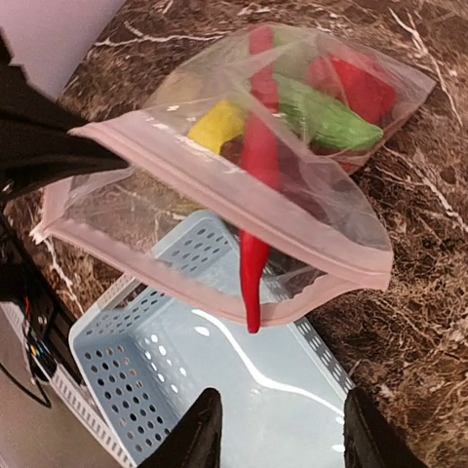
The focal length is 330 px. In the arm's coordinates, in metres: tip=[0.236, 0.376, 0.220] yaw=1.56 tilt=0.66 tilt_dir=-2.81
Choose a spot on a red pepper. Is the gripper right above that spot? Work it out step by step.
Red pepper: at (259, 156)
Spot straight below the gripper: (341, 329)
Offset right in the image ≈ -0.033 m
Offset up in the image ≈ 0.113 m
Image right, in the arm's axes = (cos(yaw), sin(yaw)) = (cos(1.56), sin(1.56)) = (0.011, 1.000)
Image up, in the arm's axes = (-sin(yaw), cos(yaw)) = (-1.000, 0.011)
Move = offset right · image right + offset up · image up = -0.033 · (0.011, 1.000) + 0.113 · (-1.000, 0.011) = (-0.113, -0.032) m
Target = tip + move = (0.236, 0.376) + (-0.113, -0.032) = (0.123, 0.344) m
Distance to move = √((-0.113)² + (-0.032)²) = 0.117 m
Lined up (within 0.02 m)? 0.117 ≥ 0.02, so no
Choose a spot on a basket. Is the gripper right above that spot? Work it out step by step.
Basket: at (147, 350)
Spot straight below the gripper: (341, 329)
Offset right in the image ≈ -0.211 m
Offset up in the image ≈ -0.035 m
Image right, in the arm's axes = (cos(yaw), sin(yaw)) = (cos(1.56), sin(1.56)) = (0.011, 1.000)
Image up, in the arm's axes = (-sin(yaw), cos(yaw)) = (-1.000, 0.011)
Move = offset right · image right + offset up · image up = -0.211 · (0.011, 1.000) + (-0.035) · (-1.000, 0.011) = (0.033, -0.211) m
Target = tip + move = (0.236, 0.376) + (0.033, -0.211) = (0.269, 0.165) m
Distance to move = √(0.033² + (-0.211)²) = 0.214 m
Lined up (within 0.02 m)? 0.214 ≥ 0.02, so no
